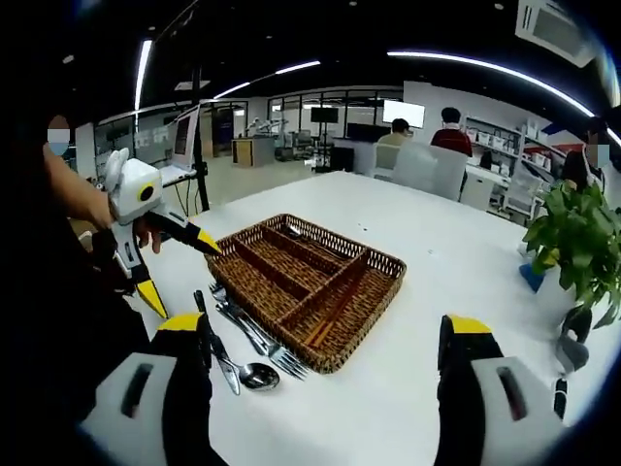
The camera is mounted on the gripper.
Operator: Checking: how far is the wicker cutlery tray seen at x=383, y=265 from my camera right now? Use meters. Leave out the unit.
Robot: 0.411
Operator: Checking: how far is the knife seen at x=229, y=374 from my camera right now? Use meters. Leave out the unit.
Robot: 0.218
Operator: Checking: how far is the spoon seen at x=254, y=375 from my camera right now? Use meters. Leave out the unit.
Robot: 0.202
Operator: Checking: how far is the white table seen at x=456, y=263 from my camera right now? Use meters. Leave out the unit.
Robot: 0.465
